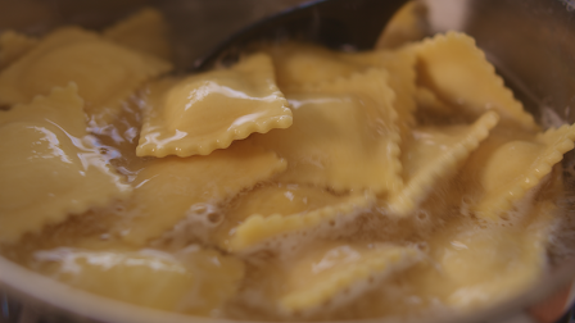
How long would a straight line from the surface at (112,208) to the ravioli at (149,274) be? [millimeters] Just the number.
37
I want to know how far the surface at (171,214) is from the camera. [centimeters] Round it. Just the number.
22
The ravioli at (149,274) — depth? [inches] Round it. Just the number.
8
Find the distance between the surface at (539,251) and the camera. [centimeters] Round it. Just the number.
21
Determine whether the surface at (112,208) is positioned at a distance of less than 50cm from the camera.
Yes.
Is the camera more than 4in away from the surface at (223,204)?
Yes.
